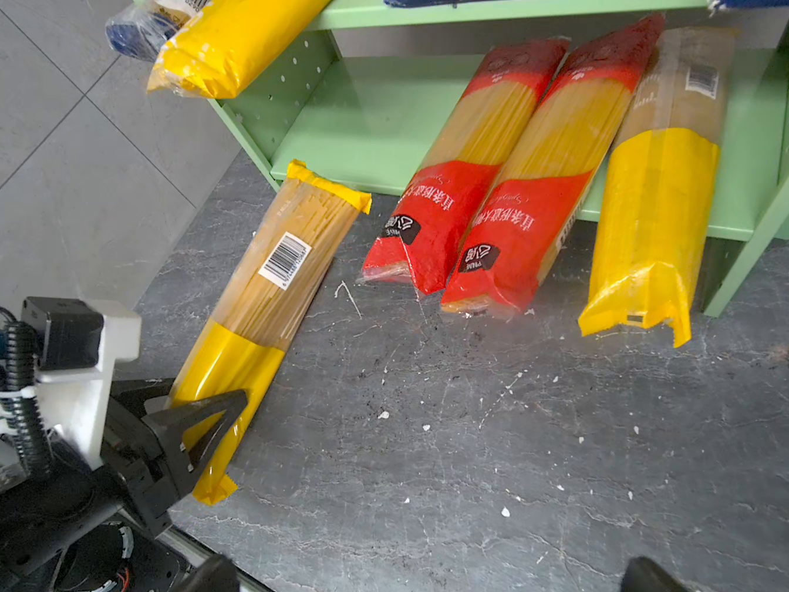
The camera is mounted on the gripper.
The true width of the barcode spaghetti bag at 520,226 is 0.071 meters.
The barcode spaghetti bag at 520,226 lies at roughly 0.296 meters from the camera.
Along its longest axis, the barcode spaghetti bag at 520,226 measures 0.275 meters.
